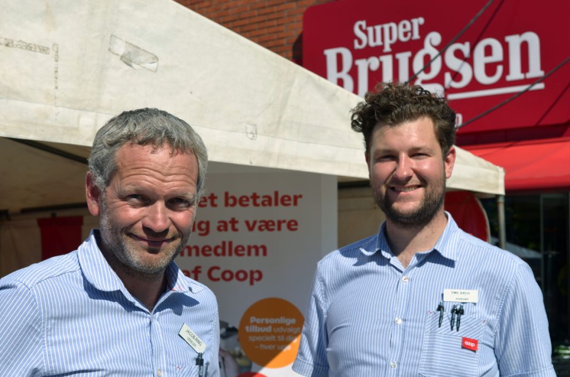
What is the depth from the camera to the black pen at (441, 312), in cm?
190.7
